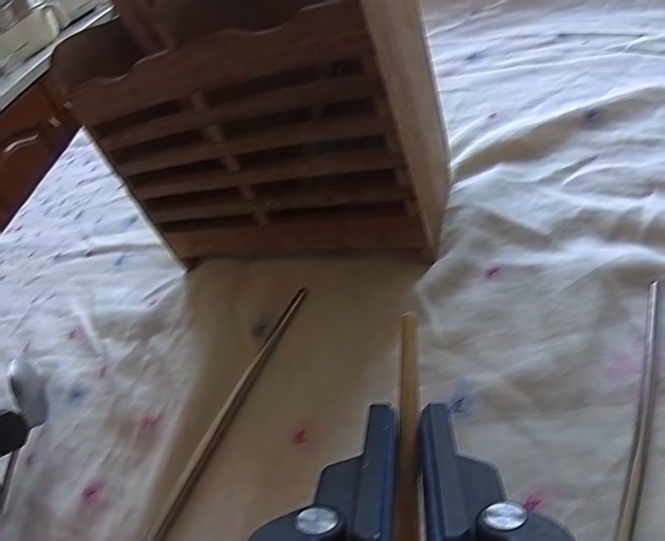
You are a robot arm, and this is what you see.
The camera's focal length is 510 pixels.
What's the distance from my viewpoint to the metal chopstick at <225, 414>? Roughly 19.5 cm.
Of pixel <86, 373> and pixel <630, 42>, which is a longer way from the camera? Pixel <630, 42>.
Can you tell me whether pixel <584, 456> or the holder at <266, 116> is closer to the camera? Pixel <584, 456>.
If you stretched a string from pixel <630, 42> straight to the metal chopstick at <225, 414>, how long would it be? Roughly 34.8 cm.
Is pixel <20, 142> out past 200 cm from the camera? No.
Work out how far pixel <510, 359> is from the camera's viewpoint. Roughly 16.9 cm.
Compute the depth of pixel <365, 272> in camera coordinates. Roughly 22.3 cm.
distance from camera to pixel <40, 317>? Roughly 29.6 cm.
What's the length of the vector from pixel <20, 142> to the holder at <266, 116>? Roughly 111.3 cm.
